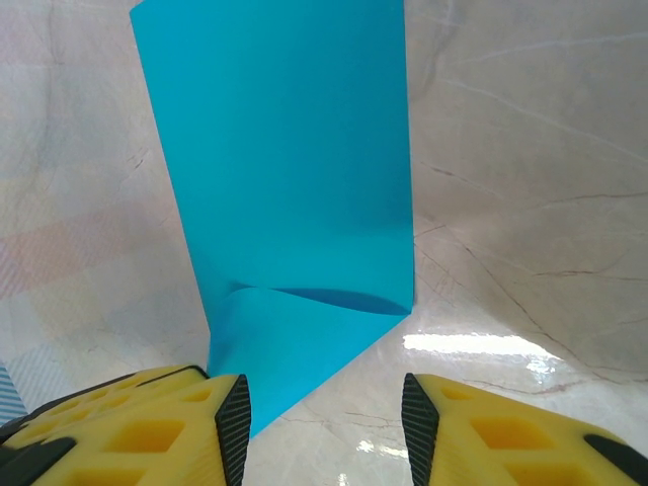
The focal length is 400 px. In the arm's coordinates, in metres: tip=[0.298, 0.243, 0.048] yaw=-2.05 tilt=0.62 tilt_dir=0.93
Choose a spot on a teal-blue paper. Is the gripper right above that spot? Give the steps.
Teal-blue paper: pixel (279, 95)
Going straight down, the gripper lands at: (395, 323)
Offset right in the image ≈ -0.040 m
Offset up in the image ≈ 0.065 m
Image right, in the arm's axes = (cos(yaw), sin(yaw)) = (cos(-2.05), sin(-2.05)) = (-0.461, -0.887)
Image up, in the arm's axes = (-sin(yaw), cos(yaw)) = (0.887, -0.461)
Move = offset right × image right + offset up × image up = -0.040 × (-0.461, -0.887) + 0.065 × (0.887, -0.461) = (0.076, 0.006) m
Goal = tip + move = (0.298, 0.243) + (0.076, 0.006) = (0.374, 0.249) m
Length of the move = √(0.076² + 0.006²) = 0.076 m
Lined up (within 0.02 m)? 0.076 ≥ 0.02, so no
